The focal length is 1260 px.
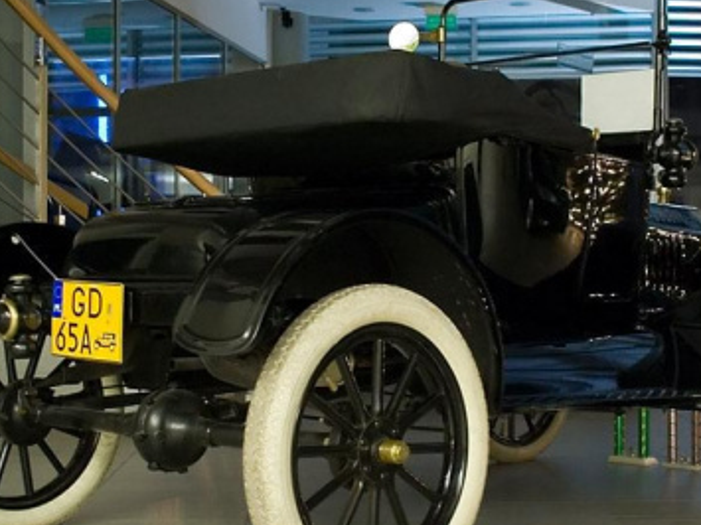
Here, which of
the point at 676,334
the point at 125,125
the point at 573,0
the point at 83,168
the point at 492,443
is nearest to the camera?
the point at 125,125

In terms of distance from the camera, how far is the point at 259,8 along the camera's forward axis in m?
13.2

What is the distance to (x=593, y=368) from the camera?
3.71 meters

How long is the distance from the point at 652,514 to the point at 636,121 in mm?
1316

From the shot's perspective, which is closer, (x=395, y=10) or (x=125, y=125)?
(x=125, y=125)

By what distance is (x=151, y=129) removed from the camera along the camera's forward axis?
3306 mm

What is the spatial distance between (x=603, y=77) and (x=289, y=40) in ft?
31.6

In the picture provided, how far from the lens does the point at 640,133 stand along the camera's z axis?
4129 millimetres

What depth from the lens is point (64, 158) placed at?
968 centimetres

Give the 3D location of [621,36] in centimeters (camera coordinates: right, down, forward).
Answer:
(276, -230, 1279)

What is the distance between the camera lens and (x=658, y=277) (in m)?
4.42

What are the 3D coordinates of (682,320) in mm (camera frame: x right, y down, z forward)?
(1084, 190, 4071)

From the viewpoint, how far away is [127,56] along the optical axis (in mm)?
10094

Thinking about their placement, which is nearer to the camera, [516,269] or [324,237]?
[324,237]

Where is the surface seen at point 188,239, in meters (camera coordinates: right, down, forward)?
(-0.41, -0.06, 3.20)

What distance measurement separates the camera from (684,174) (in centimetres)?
412

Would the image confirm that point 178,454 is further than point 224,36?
No

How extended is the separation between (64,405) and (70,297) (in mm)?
386

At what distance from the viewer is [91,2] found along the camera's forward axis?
9347 millimetres

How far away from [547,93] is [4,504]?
2.14 metres

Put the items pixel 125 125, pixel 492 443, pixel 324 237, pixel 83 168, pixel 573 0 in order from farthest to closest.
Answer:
pixel 573 0
pixel 83 168
pixel 492 443
pixel 125 125
pixel 324 237

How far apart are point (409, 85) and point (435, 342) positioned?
1.93 ft

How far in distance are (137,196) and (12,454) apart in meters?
5.63
